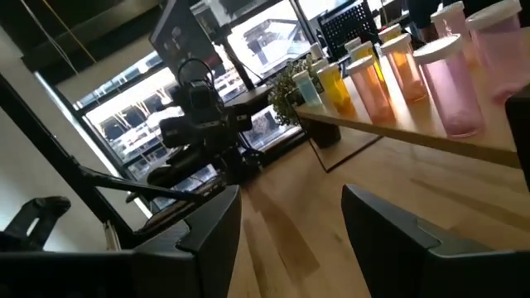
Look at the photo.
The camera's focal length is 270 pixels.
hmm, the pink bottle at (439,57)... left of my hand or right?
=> In the photo, the pink bottle at (439,57) is found to the right of the gripper.
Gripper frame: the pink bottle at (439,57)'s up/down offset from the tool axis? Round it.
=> The gripper's vertical error to the pink bottle at (439,57), expressed in its own frame, is 5cm up.
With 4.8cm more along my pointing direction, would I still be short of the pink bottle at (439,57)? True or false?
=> true
